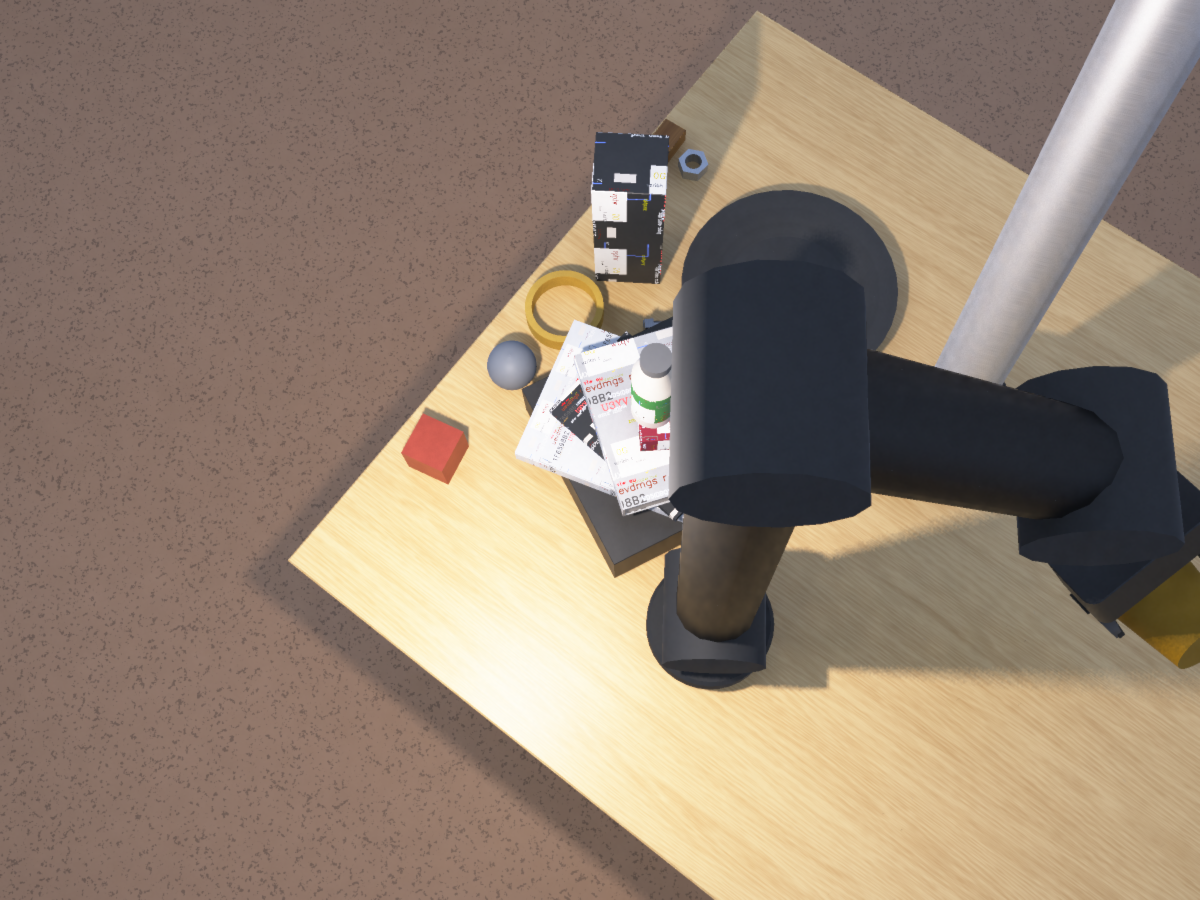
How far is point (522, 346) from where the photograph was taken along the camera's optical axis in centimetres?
135.0

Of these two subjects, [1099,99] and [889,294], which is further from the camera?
[889,294]

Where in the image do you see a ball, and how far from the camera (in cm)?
[511,365], 133.7 cm

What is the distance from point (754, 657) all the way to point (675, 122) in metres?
0.699

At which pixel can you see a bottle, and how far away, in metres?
(652, 386), 1.105 metres

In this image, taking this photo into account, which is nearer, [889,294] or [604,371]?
[604,371]

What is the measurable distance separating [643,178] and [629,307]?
214 mm

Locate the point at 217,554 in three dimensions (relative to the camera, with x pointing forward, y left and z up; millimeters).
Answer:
(2152, 689, -188)

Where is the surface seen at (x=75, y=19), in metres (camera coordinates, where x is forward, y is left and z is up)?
(2.517, 1.105, 0.907)

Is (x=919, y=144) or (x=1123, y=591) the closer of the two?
(x=1123, y=591)

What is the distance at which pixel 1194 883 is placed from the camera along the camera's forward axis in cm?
120.7

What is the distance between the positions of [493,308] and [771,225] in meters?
0.949

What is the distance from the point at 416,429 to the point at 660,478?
0.287 metres

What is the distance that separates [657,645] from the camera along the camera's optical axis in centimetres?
125.7

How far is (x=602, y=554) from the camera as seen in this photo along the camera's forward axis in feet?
4.323

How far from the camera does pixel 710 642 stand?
45.16 inches

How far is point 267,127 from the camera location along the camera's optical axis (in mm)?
2426

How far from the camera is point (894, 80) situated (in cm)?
243.3

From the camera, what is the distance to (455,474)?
4.448ft
